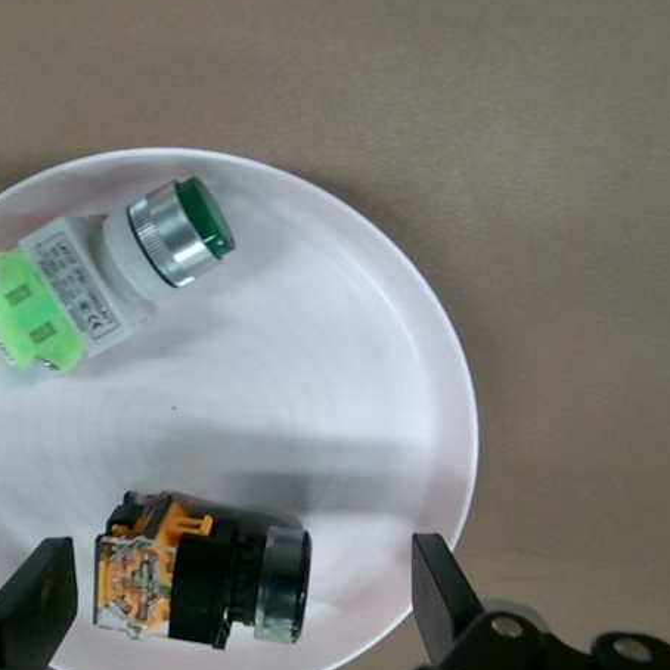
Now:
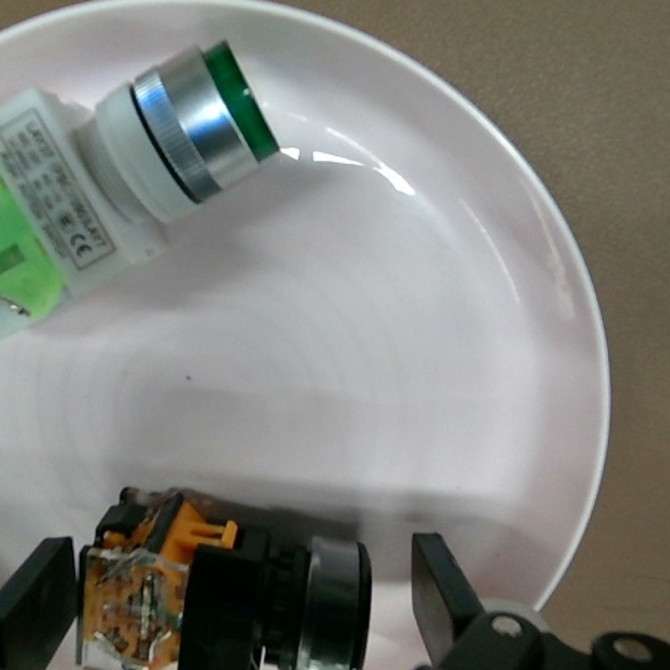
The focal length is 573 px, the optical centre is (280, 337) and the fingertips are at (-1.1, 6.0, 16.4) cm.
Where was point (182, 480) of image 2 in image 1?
[171, 485]
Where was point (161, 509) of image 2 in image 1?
[155, 508]
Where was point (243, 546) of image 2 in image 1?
[216, 533]
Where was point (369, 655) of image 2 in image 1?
[312, 615]
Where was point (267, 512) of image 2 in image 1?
[236, 506]
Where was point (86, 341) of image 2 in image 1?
[97, 382]
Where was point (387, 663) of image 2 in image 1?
[331, 625]
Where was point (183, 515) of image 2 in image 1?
[172, 512]
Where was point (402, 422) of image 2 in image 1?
[334, 434]
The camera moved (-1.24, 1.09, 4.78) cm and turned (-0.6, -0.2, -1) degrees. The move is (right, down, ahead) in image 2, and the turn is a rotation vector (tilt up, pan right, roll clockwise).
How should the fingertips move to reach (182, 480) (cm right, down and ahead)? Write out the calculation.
In image 1: (171, 485)
Lens distortion: small, but there's too little parallax to triangulate reliably
Estimated depth ≈ 15.3 cm
Right of the camera = (x − centre x) × depth ÷ focal length = (182 − 280) × 15.3 ÷ 573 = -2.6 cm
Down from the camera = (y − centre y) × depth ÷ focal length = (480 − 337) × 15.3 ÷ 573 = 3.8 cm
Offset = (right, down, depth) − fingertips = (-2.6, 3.8, 15.3) − (-1.1, 6.0, 16.4) = (-1.5, -2.2, -1.1) cm
Between the fingers? no
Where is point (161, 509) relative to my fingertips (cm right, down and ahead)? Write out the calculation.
In image 1: (155, 508)
Lens distortion: small
Corrected for the turn = (155, 508) rotated by (0.6, 0.2, 1) degrees = (155, 499)
Shift in y = 499 − 509 = -10 px
Pixels from centre = 499 − 337 = 162 px
Depth = (focal length × move down − pixels from centre × move ahead) ÷ shift = (573 × 1.09 − 162 × 4.78) ÷ (-10) = (624.57 − 774.36) ÷ (-10) = -149.79 ÷ (-10) = 15.0 cm
Right of the camera = (x − centre x) × depth ÷ focal length = (161 − 280) × 15.0 ÷ 573 = -3.1 cm
Down from the camera = (y − centre y) × depth ÷ focal length = (509 − 337) × 15.0 ÷ 573 = 4.5 cm
Offset = (right, down, depth) − fingertips = (-3.1, 4.5, 15.0) − (-1.1, 6.0, 16.4) = (-2.0, -1.5, -1.4) cm
Between the fingers? maybe
